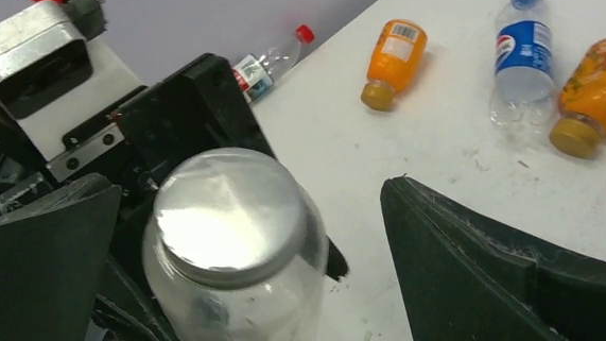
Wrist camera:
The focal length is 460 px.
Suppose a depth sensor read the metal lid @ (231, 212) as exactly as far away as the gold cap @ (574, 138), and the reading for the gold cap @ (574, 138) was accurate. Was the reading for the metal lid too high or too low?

too high

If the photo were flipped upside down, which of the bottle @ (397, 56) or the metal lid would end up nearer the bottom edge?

the bottle

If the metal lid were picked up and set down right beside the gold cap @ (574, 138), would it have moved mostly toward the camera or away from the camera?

away from the camera

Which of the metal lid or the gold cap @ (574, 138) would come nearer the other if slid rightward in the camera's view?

the metal lid

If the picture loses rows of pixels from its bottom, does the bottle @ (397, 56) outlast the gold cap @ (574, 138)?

yes

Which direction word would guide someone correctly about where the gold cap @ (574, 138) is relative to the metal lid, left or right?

right

